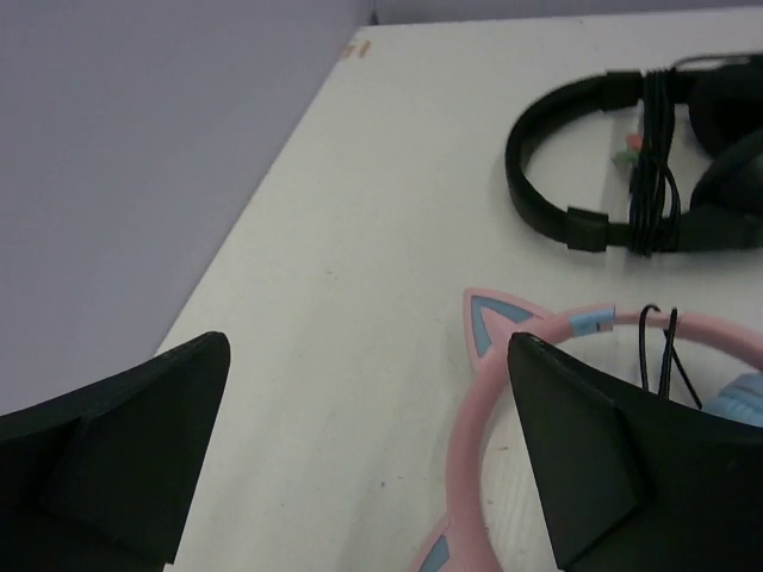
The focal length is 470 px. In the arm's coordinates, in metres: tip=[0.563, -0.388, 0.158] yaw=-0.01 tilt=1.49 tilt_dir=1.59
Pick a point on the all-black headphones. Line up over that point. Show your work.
All-black headphones: at (572, 178)
Spot straight below the gripper: (448, 457)
Error right in the image ≈ 0.108 m
Error up in the image ≈ 0.190 m
Image right, in the arm's axes = (cos(yaw), sin(yaw)) = (cos(-0.01), sin(-0.01)) = (1.000, -0.010)
Image up, in the arm's axes = (-sin(yaw), cos(yaw)) = (0.010, 1.000)
Move = error right * image right + error up * image up = 0.108 * (1.000, -0.010) + 0.190 * (0.010, 1.000) = (0.110, 0.189) m
Goal = tip + move = (0.563, -0.388) + (0.110, 0.189) = (0.673, -0.199) m
Distance to move = sqrt(0.110^2 + 0.189^2) = 0.219 m
Lined up before moving (within 0.02 m)? 0.219 >= 0.02, so no
